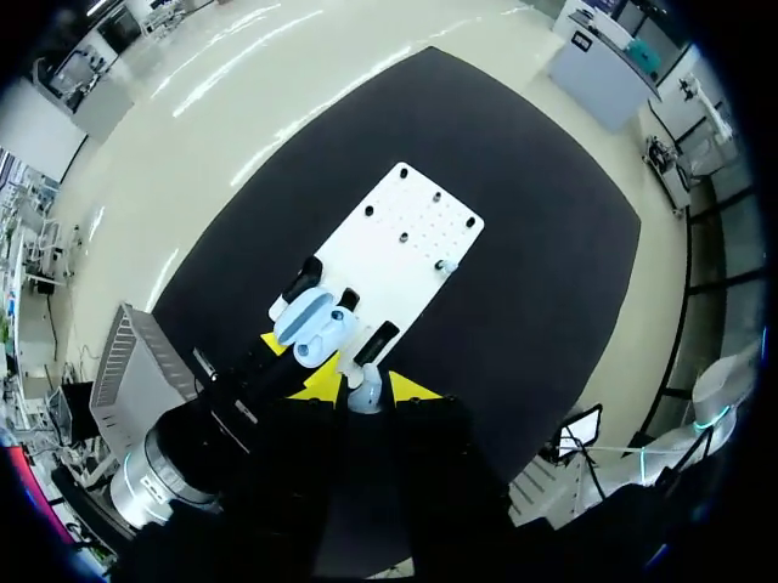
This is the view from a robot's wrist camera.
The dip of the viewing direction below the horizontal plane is 82 deg.
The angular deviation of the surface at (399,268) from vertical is 90 deg.
